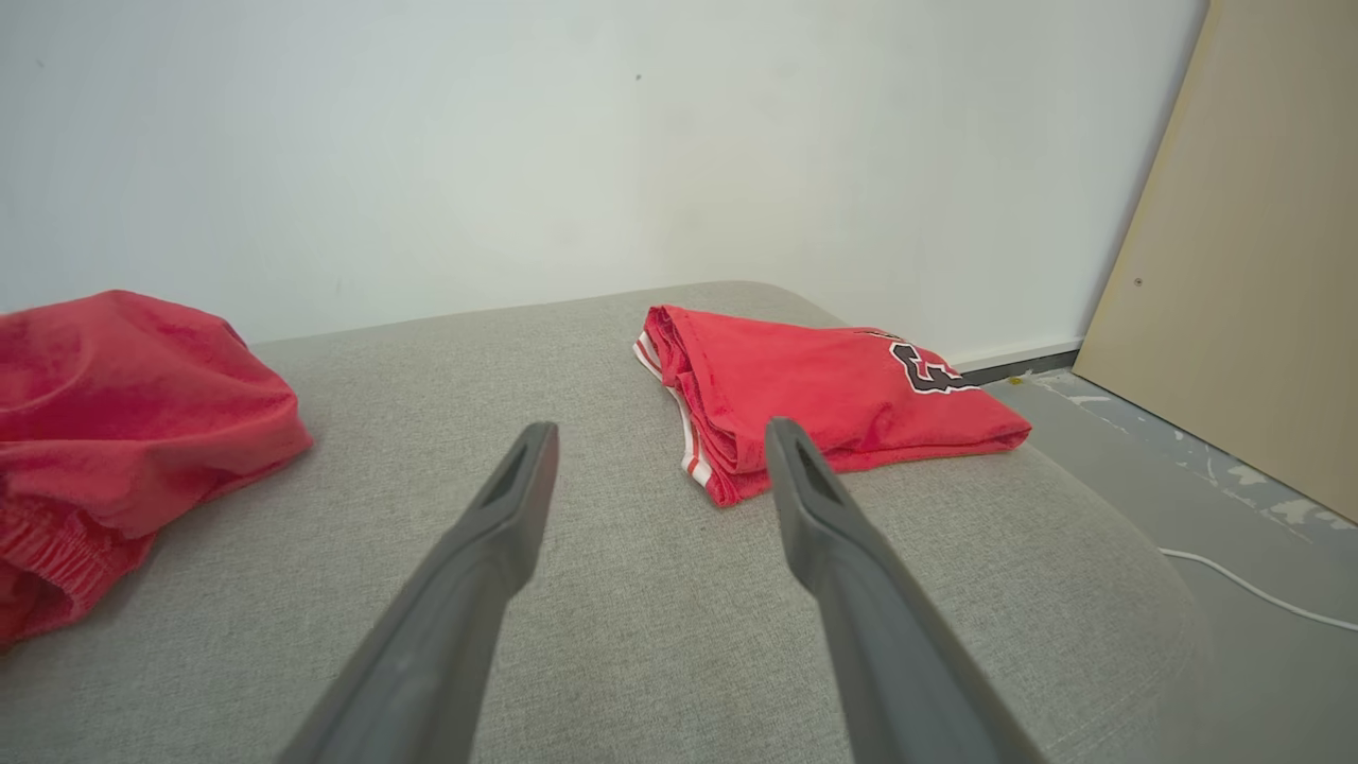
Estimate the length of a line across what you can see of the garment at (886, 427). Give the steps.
True size ≈ 21.1 cm
Opposite edges: (678, 404), (1019, 443)
Size in the image = √((1019 − 678)² + (443 − 404)²) = 343 px
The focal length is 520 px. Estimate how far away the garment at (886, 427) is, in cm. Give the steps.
Distance = focal length × true size ÷ size in the image = 520 × 21.1 ÷ 343 = 32.0 cm
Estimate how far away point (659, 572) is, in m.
0.235
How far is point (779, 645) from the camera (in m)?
0.211
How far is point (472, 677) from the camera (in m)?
0.067
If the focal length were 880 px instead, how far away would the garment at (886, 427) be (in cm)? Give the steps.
Distance = focal length × true size ÷ size in the image = 880 × 21.1 ÷ 343 = 54.1 cm
